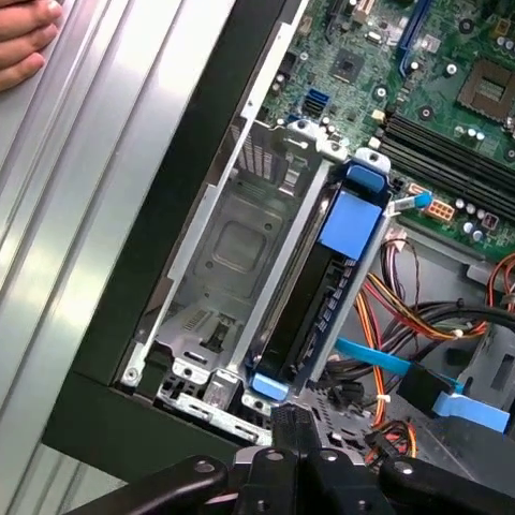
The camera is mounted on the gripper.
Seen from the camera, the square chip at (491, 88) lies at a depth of 13.1 in.
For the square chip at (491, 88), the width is 1.6 in.
